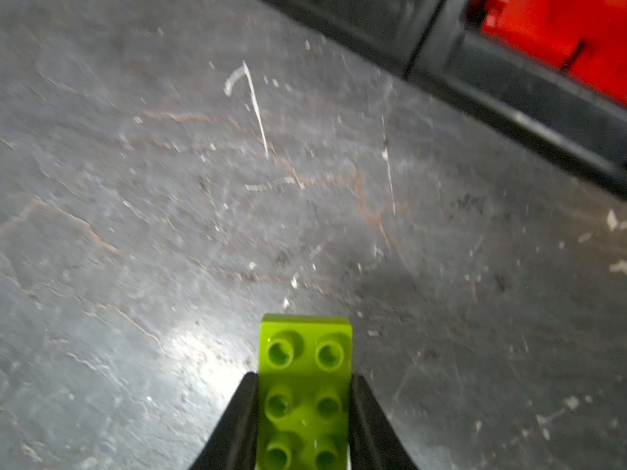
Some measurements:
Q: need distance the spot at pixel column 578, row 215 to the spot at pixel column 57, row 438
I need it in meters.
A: approx 0.332 m
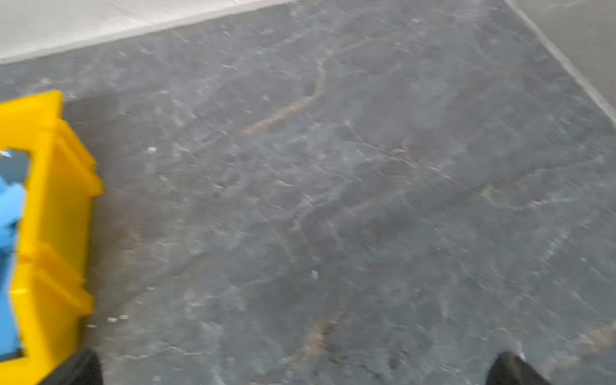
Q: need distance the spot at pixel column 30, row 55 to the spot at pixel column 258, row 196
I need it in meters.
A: approx 0.348 m
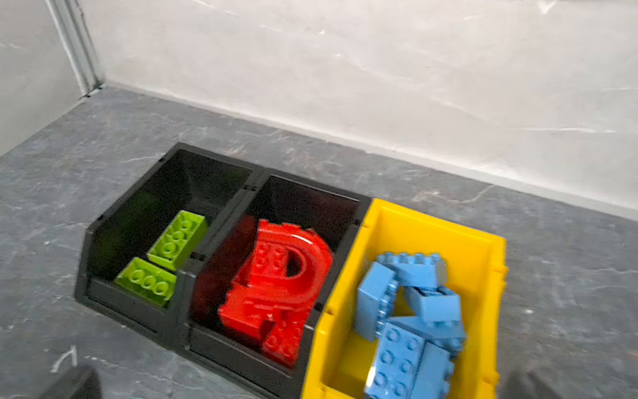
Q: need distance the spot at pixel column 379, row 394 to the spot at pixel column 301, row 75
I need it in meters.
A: approx 0.411 m
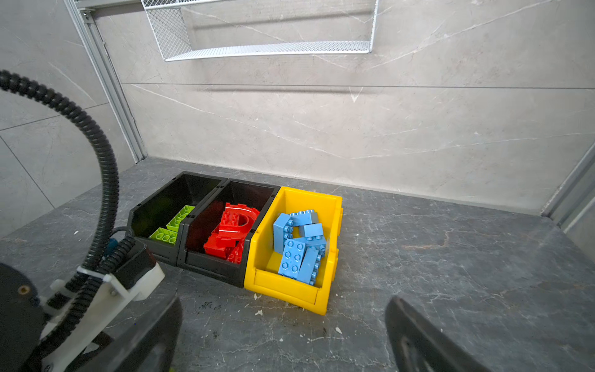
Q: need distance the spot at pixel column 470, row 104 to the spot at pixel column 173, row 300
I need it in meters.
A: approx 0.568 m
